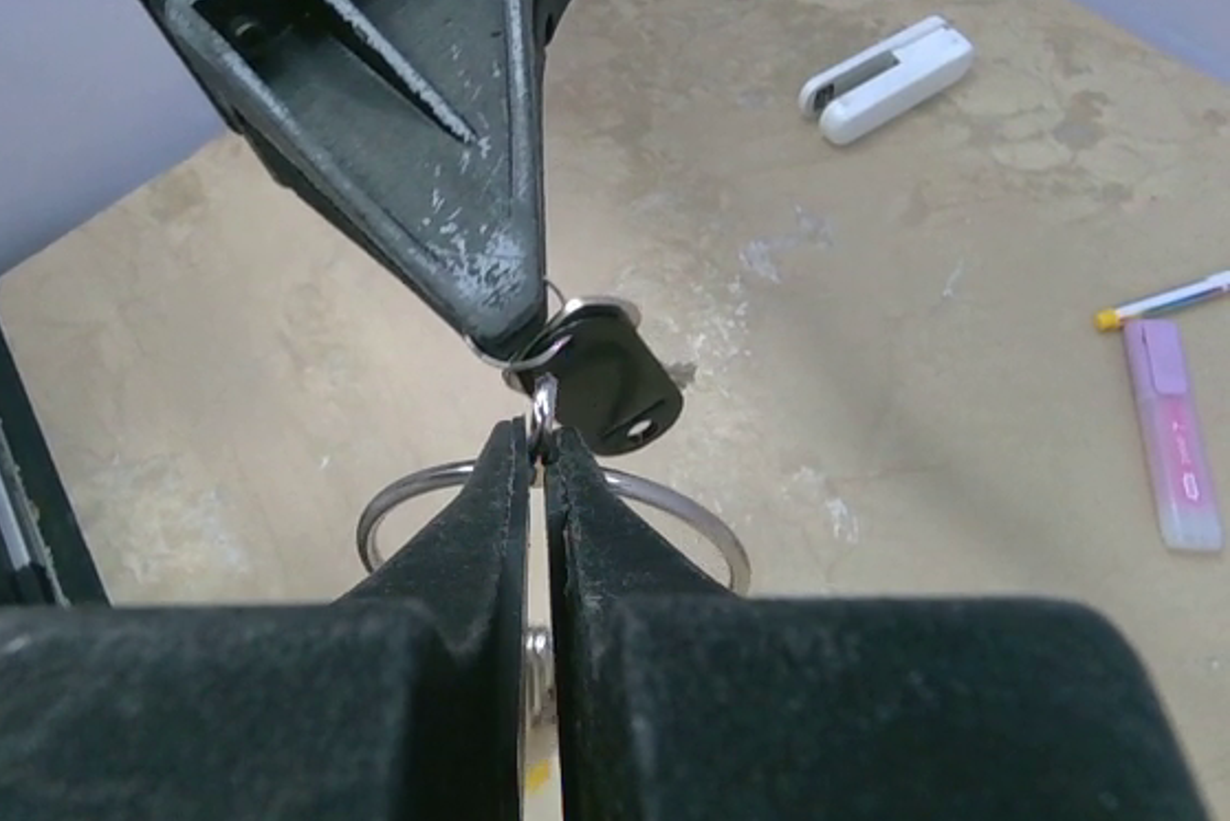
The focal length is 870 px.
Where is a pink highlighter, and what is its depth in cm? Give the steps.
Location: (1182, 489)
Edge pixels: (1149, 320), (1195, 549)
Span in pixels = √((1195 - 1149)² + (549 - 320)²) = 234 px
Actual span ≈ 11.5 cm
Distance from the camera = focal length × actual span / span in pixels = 870 × 11.5 / 234 = 42.8 cm
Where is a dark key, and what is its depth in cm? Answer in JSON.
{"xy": [621, 397], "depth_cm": 15.8}
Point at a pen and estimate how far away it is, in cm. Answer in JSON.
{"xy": [1158, 302], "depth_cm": 44.4}
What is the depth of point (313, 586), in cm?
46.7
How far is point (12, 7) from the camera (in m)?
0.537
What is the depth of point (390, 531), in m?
0.474
